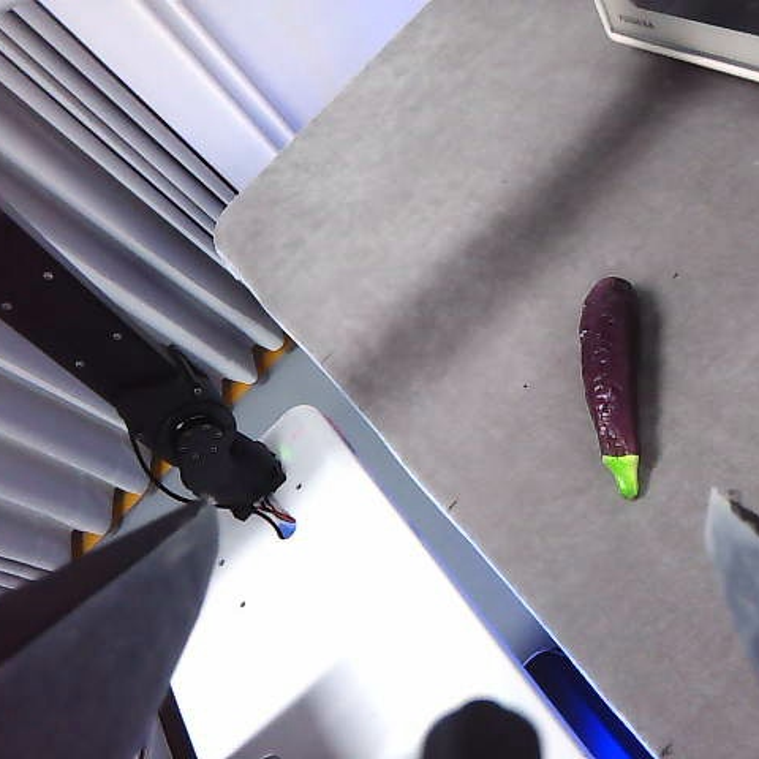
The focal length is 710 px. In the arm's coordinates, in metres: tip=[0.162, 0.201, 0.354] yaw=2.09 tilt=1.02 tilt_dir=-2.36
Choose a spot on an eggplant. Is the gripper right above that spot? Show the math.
Eggplant: pixel (611, 372)
Going straight down, the gripper lands at: (710, 748)
Gap right in the image ≈ -0.020 m
Gap up in the image ≈ 0.228 m
Image right, in the arm's axes = (cos(yaw), sin(yaw)) = (cos(2.09), sin(2.09)) = (-0.496, 0.868)
Image up, in the arm's axes = (-sin(yaw), cos(yaw)) = (-0.868, -0.496)
Move = gap right · image right + gap up · image up = -0.020 · (-0.496, 0.868) + 0.228 · (-0.868, -0.496) = (-0.188, -0.130) m
Target = tip + move = (0.162, 0.201) + (-0.188, -0.130) = (-0.026, 0.071) m
Length of the move = √((-0.188)² + (-0.130)²) = 0.229 m
Lined up (within 0.02 m)? 0.229 ≥ 0.02, so no
